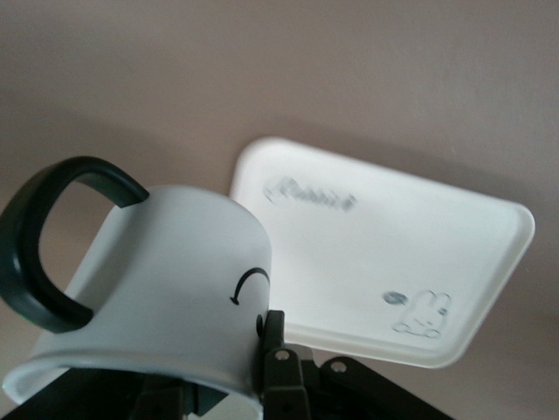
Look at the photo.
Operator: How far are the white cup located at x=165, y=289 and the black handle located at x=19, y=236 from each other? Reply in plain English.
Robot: My estimate is 42 mm.
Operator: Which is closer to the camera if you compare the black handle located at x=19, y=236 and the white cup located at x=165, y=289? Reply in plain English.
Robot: I'd say the black handle.
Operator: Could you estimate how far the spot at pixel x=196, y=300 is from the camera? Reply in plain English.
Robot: Roughly 113 mm from the viewpoint.
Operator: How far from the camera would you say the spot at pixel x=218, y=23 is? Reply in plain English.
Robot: Around 273 mm.
